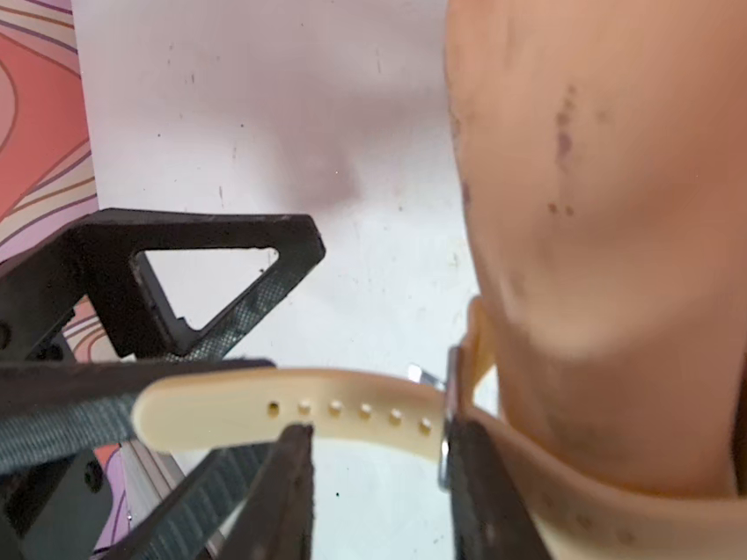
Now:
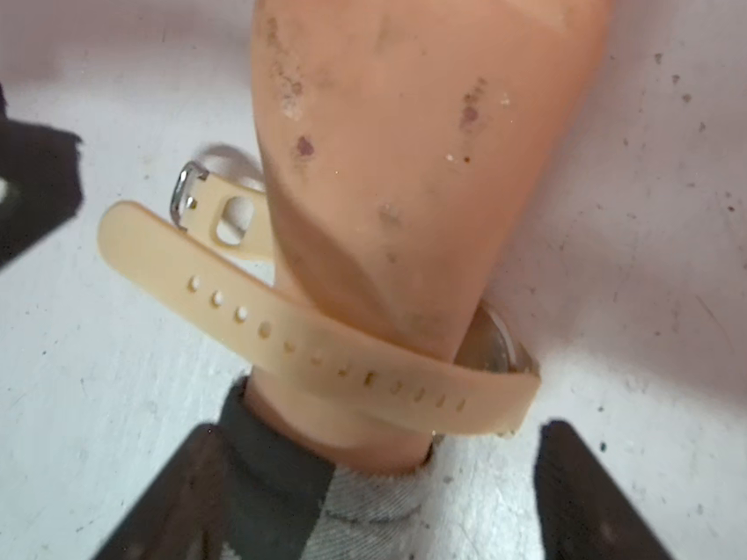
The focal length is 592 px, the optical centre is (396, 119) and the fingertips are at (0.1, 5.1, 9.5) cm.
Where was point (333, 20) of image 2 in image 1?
[480, 36]
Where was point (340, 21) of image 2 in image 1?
[484, 35]
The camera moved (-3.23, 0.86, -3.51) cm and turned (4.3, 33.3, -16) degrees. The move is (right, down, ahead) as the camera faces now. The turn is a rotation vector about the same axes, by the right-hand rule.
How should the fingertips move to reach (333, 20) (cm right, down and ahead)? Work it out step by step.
Match in image 1: (480, 36)
Lens distortion: small
Without the rotation = (480, 36) rotated by (-4.3, -33.3, 16) degrees = (139, 53)
Disparity in x = 139 - 333 = -194 px
Pixels from centre = 139 - 396 = -257 px
Depth = (focal length * move right - pixels from centre * move ahead) / disparity = (592 * (-3.23) - (-257) * (-3.51)) / (-194) = (-1912.16 - 902.07) / (-194) = -2814.23 / (-194) = 14.5 cm
Right of the camera ~ -1.5 cm
Down from the camera ~ -2.2 cm
From the fingertips = (right, down, depth) - fingertips = (-1.5, -2.2, 14.5) - (0.1, 5.1, 9.5) = (-1.6, -7.3, 5.0) cm
If I closed now, would that point be between the fingertips? no
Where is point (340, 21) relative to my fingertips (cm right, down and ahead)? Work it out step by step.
Match in image 1: (484, 35)
Lens distortion: small
Without the rotation = (484, 35) rotated by (-4.3, -33.3, 16) degrees = (143, 54)
Disparity in x = 143 - 340 = -197 px
Pixels from centre = 143 - 396 = -253 px
Depth = (focal length * move right - pixels from centre * move ahead) / disparity = (592 * (-3.23) - (-253) * (-3.51)) / (-197) = (-1912.16 - 888.03) / (-197) = -2800.19 / (-197) = 14.2 cm
Right of the camera ~ -1.3 cm
Down from the camera ~ -2.2 cm
From the fingertips = (right, down, depth) - fingertips = (-1.3, -2.2, 14.2) - (0.1, 5.1, 9.5) = (-1.4, -7.3, 4.7) cm
If I closed now, would that point be between the fingertips? no
